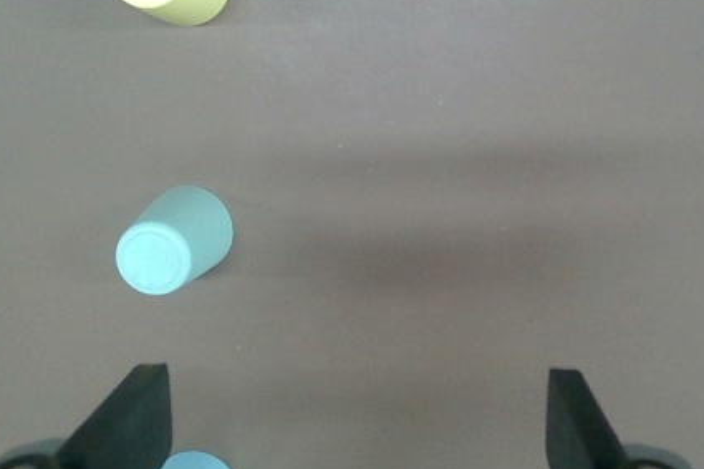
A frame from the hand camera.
<question>What's the fingertip-to-target distance if the target is the light blue cup seen at column 181, row 237?
[A] 21.5 centimeters [B] 33.9 centimeters</question>
<answer>[B] 33.9 centimeters</answer>
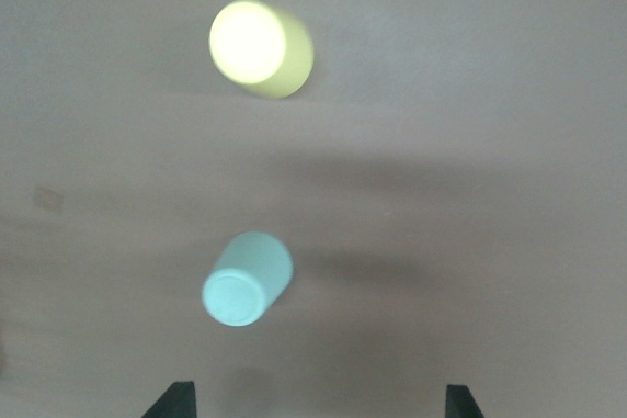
<question>What's the fingertip-to-target distance if the target is the light blue cup seen at column 252, row 271?
[A] 101.8 centimeters [B] 47.9 centimeters [C] 22.5 centimeters [D] 216.4 centimeters</question>
<answer>[C] 22.5 centimeters</answer>
